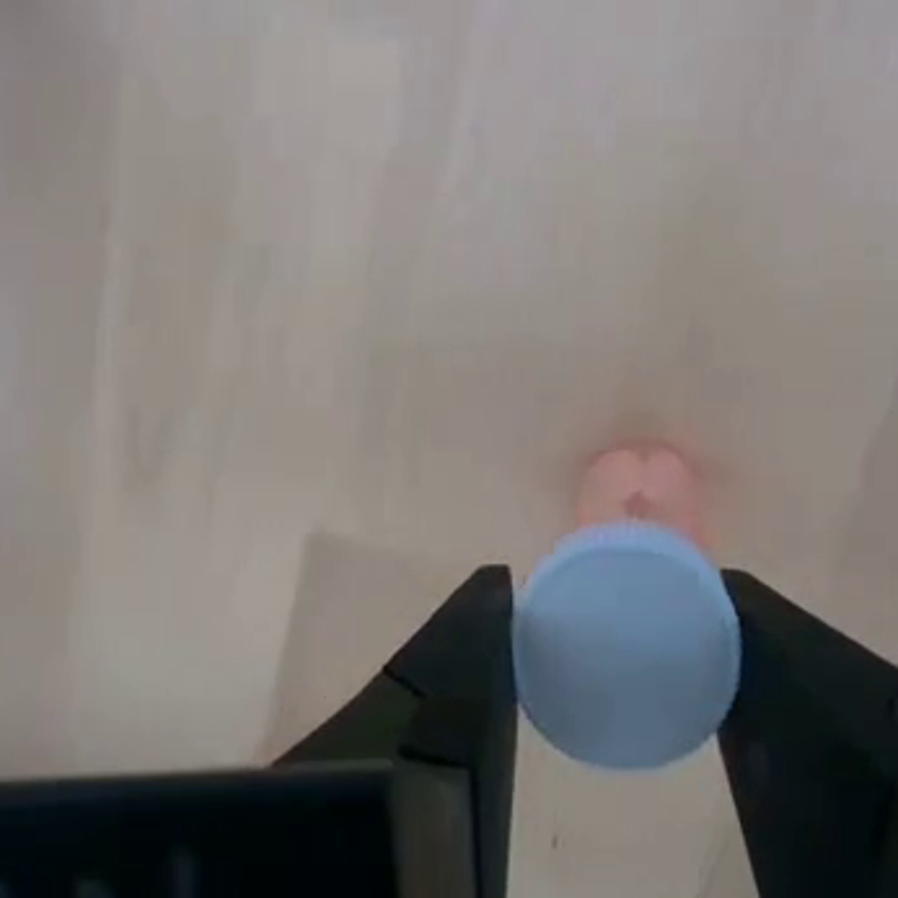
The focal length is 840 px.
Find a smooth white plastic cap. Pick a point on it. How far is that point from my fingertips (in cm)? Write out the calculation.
Where the fingertips would meet: pixel (618, 614), depth ≈ 11.0 cm
Smooth white plastic cap: pixel (622, 624), depth ≈ 9.1 cm
Forward = object depth - fingertip depth = 9.1 - 11.0 = -1.9 cm
Right of the fingertips ≈ -0.1 cm
Down from the fingertips ≈ -0.2 cm
Distance = √(forward² + right² + down²) = √((-1.9)² + (-0.1)² + (-0.2)²) = 1.9 cm
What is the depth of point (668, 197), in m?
0.14
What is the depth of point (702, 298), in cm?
14.1
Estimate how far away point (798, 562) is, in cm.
15.1
